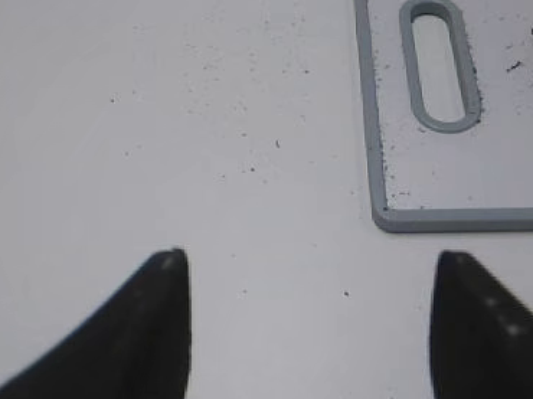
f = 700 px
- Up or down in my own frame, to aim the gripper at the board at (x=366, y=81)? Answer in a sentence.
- You'd move down.
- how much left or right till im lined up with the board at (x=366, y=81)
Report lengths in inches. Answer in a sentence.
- My estimate is 1.5 inches right.
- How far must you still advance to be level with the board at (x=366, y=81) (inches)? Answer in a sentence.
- The board at (x=366, y=81) is 12.1 inches ahead.
